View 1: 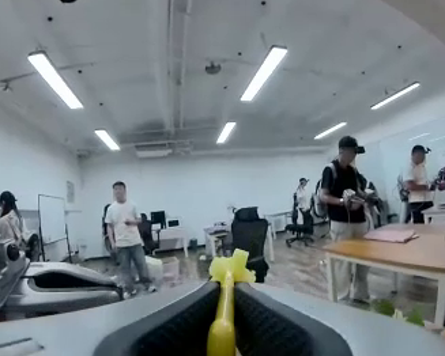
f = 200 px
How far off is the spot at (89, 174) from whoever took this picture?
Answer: ~18.4 feet
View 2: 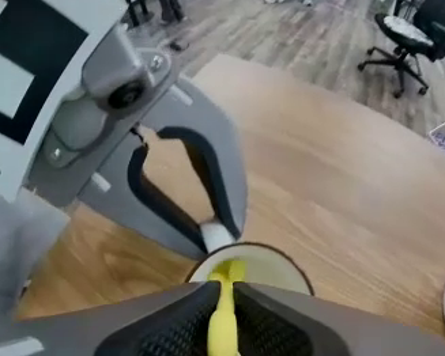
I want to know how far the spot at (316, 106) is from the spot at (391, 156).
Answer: ~0.4 feet
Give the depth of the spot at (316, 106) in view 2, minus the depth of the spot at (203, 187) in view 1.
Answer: -18.7 feet
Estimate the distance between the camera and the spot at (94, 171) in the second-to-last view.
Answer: ~18.6 feet
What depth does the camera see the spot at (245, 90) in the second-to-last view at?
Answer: ~9.9 feet
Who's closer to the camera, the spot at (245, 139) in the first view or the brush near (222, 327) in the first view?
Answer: The brush near (222, 327) in the first view
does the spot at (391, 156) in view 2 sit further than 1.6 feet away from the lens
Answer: No
